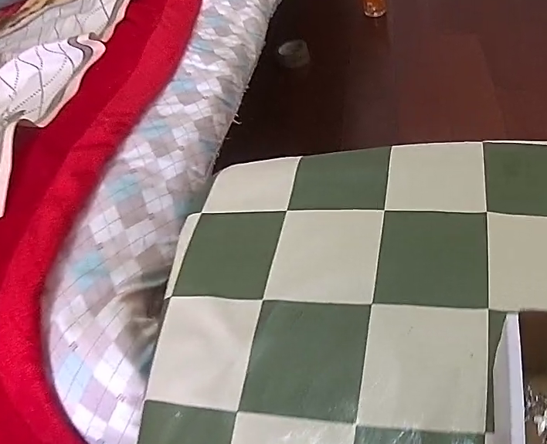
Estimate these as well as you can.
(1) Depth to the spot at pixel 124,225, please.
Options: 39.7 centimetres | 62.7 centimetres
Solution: 39.7 centimetres
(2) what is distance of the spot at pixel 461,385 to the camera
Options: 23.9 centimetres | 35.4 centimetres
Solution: 23.9 centimetres
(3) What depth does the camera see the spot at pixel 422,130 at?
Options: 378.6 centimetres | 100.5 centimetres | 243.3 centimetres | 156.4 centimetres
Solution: 100.5 centimetres
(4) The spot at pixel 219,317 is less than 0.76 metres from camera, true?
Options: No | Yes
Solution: Yes
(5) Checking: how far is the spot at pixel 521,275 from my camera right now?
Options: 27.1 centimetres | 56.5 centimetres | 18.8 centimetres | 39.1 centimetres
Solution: 27.1 centimetres
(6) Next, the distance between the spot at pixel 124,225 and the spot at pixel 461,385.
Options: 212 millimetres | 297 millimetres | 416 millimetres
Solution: 297 millimetres
